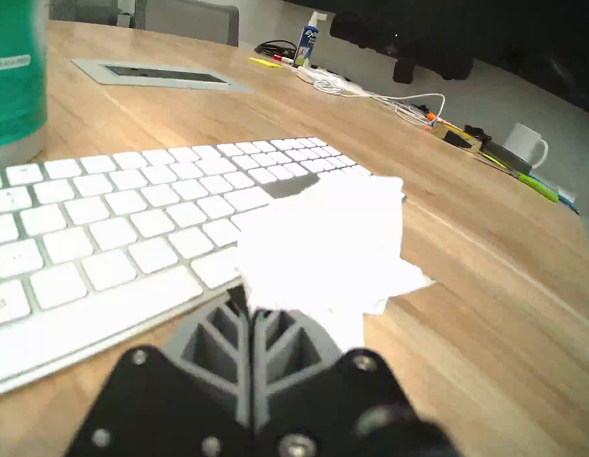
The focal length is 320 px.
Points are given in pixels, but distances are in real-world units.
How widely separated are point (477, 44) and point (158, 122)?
88.8 centimetres

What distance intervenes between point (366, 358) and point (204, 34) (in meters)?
1.269

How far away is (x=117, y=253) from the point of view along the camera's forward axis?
0.383ft

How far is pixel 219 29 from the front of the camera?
109.1 centimetres

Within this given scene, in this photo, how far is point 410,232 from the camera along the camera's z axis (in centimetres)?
24.0

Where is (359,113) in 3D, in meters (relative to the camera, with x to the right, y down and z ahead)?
(0.132, -0.225, 0.616)

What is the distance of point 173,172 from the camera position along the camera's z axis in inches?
7.05

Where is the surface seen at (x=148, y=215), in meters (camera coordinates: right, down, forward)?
(-0.069, -0.006, 0.141)

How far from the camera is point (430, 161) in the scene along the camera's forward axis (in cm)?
45.8

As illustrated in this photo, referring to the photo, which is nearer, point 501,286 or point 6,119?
point 6,119

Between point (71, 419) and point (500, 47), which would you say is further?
point (500, 47)

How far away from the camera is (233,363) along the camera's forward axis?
0.083 meters

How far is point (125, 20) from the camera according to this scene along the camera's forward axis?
1.974 m

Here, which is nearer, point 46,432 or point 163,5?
point 46,432

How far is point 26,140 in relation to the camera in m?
0.138

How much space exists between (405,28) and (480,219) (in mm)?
806

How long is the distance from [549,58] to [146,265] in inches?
39.27

